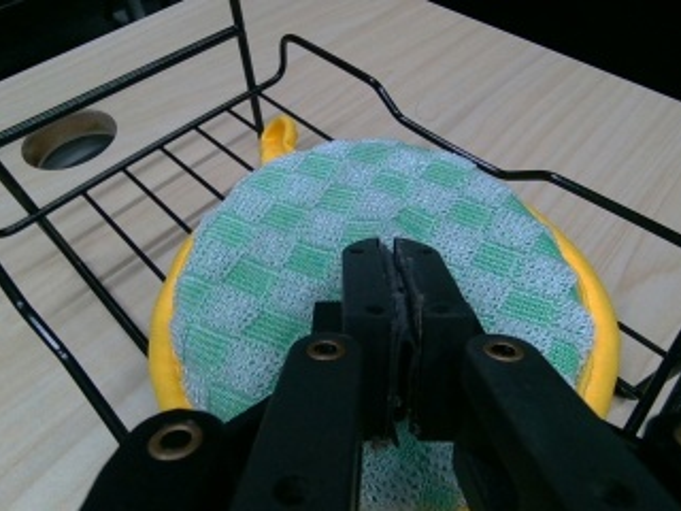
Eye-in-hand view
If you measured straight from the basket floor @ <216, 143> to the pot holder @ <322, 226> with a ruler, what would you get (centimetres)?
12.3 centimetres

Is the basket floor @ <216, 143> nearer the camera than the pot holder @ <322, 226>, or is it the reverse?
The pot holder

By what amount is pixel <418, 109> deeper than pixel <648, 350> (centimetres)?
8.8 centimetres

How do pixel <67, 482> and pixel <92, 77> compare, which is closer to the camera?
Pixel <67, 482>

